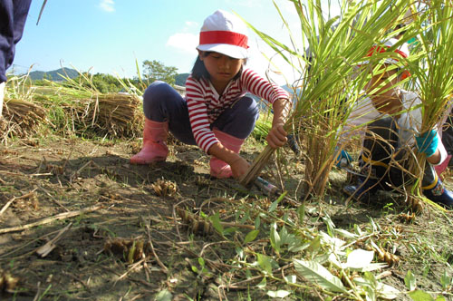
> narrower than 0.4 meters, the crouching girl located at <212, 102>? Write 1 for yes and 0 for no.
0
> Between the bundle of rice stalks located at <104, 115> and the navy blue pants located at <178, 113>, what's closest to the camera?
the navy blue pants
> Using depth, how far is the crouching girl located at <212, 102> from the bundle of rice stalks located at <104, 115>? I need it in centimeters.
about 90.7 centimeters
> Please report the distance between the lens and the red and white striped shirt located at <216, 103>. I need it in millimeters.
about 1809 millimeters
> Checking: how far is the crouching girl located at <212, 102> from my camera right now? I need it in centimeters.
about 179.7 centimeters
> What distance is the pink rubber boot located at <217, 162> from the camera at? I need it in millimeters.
about 1777 millimeters
